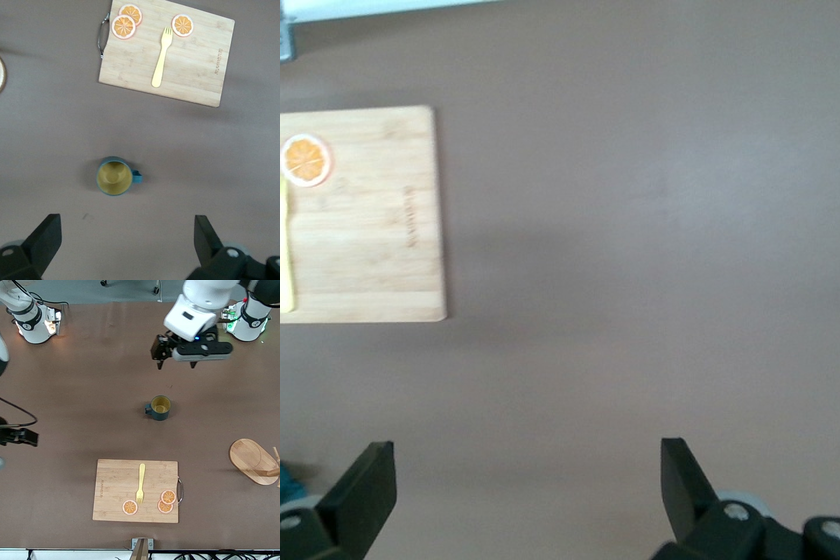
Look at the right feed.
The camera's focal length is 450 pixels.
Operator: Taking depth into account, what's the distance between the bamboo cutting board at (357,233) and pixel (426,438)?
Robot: 262 millimeters
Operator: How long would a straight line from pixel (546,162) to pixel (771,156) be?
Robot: 242 millimeters
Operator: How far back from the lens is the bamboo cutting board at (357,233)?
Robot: 513 millimeters
